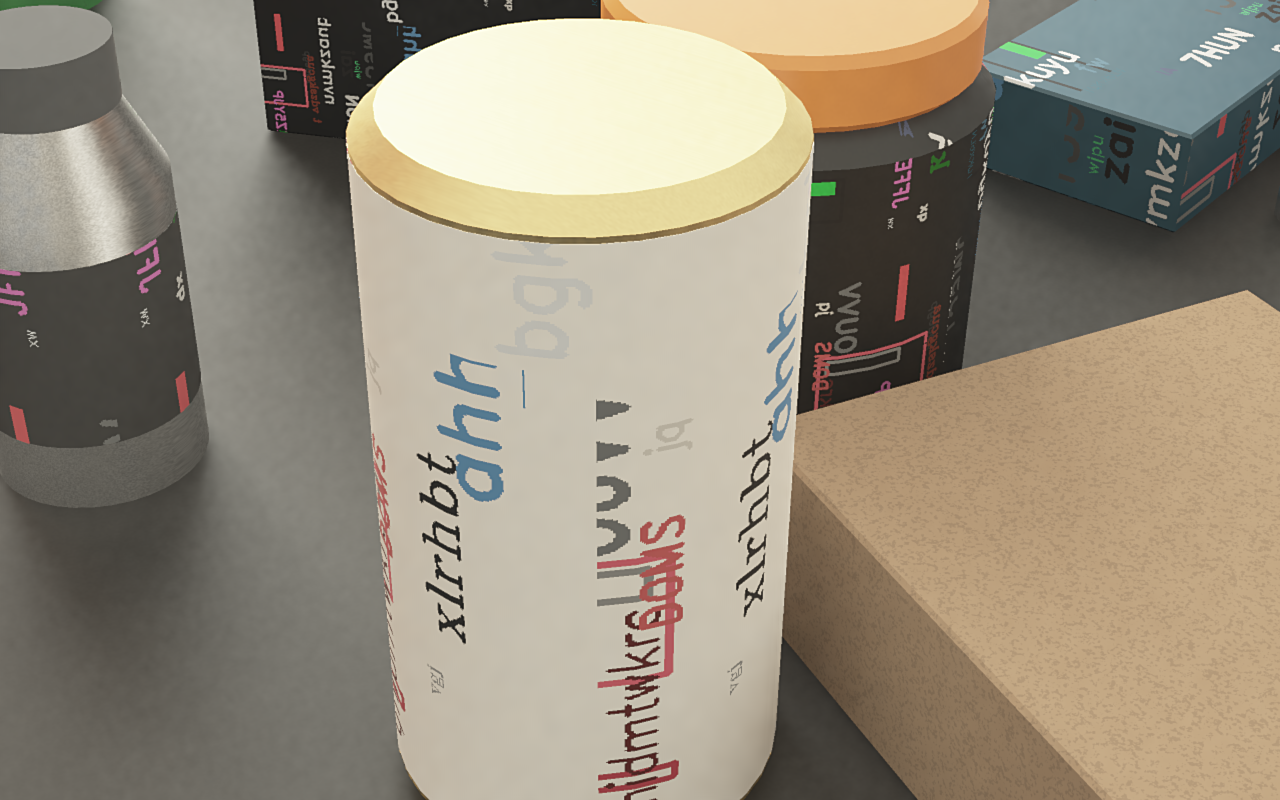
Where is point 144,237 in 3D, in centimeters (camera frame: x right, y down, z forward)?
(-9.5, -3.1, 36.6)

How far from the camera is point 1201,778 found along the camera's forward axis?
27.2 cm

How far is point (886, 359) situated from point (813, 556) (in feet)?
0.17

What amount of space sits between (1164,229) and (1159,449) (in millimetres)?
166

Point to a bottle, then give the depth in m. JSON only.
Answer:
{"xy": [88, 277], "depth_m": 0.361}

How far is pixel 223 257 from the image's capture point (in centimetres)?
47.5

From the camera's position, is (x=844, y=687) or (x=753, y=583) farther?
(x=844, y=687)

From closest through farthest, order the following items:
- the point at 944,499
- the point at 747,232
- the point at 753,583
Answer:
1. the point at 747,232
2. the point at 753,583
3. the point at 944,499

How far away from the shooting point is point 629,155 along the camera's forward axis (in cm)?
25.2

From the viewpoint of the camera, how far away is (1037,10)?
24.15 inches

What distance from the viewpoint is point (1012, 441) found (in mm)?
341

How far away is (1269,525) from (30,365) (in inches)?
9.14

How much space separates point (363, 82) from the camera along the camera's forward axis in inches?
20.44

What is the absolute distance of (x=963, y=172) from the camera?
0.36m

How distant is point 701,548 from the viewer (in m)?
0.28

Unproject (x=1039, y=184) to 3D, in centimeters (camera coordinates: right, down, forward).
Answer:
(10.7, -5.8, 50.9)

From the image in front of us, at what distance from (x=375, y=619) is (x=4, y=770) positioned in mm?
72

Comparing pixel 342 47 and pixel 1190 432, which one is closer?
pixel 1190 432
